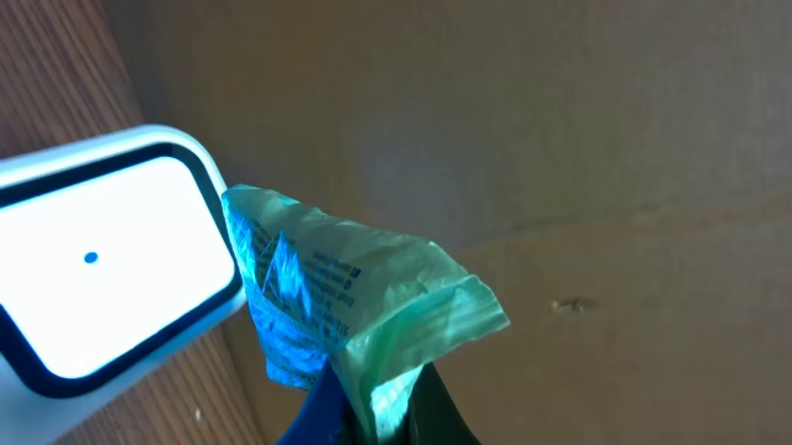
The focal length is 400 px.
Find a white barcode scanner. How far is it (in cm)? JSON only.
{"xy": [121, 283], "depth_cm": 14.4}
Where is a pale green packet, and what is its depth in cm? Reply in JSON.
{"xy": [366, 303], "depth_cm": 7.4}
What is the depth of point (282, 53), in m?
0.227
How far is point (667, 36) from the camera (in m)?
0.166
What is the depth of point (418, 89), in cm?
20.6
